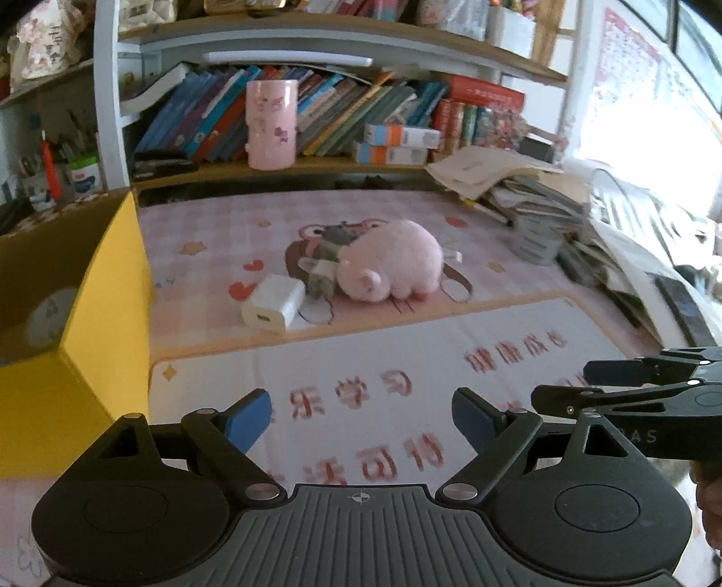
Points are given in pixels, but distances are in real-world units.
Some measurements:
The spot at 277,149 and the spot at 484,334: distance? -> 44.7 centimeters
From the camera's point of view, how much farther is the spot at 488,91 than the spot at 141,455? -> 56.0 centimeters
Please report the distance between the lens and the spot at 475,174. -> 52.6 centimeters
What's the 3D distance the spot at 488,91 to the spot at 459,402? -> 77.8 centimeters
